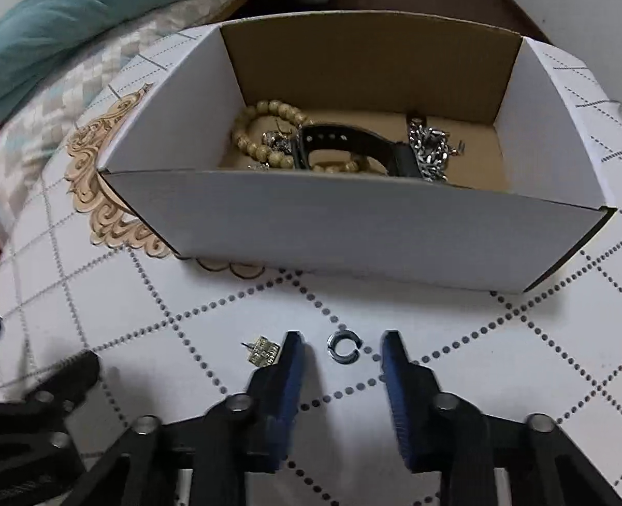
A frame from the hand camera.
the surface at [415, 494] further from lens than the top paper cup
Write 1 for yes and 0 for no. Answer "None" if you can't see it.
None

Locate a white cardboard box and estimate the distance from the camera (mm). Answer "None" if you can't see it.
[344, 235], 110 millimetres

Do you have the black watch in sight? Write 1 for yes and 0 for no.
1

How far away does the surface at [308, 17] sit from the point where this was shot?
141 millimetres.

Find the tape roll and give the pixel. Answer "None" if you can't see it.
None

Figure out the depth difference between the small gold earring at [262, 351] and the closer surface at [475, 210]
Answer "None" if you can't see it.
52 millimetres.

